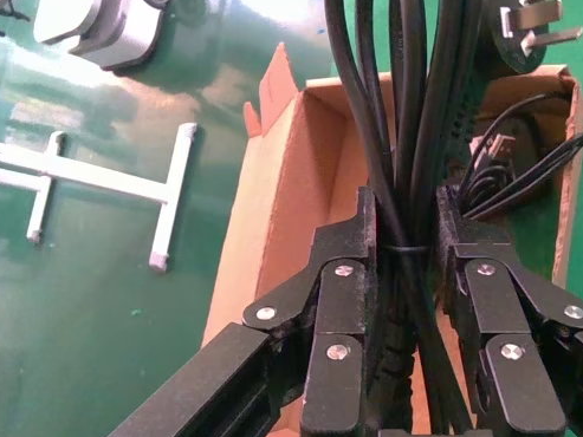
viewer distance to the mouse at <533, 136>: 288 millimetres.
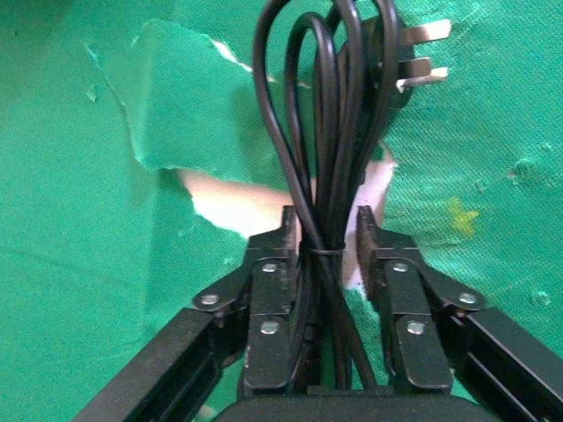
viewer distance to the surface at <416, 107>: 179 millimetres.
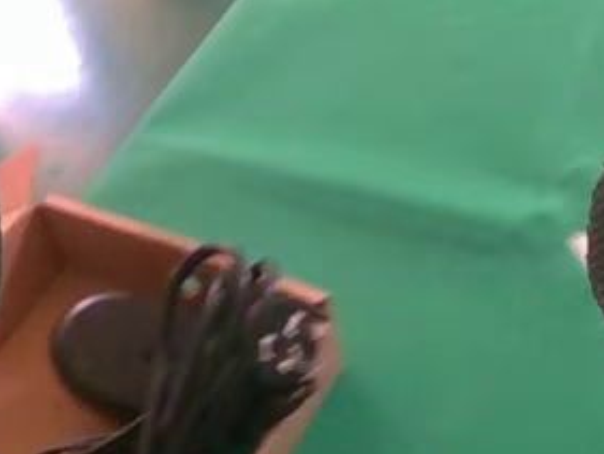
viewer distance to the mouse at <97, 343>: 492 millimetres.
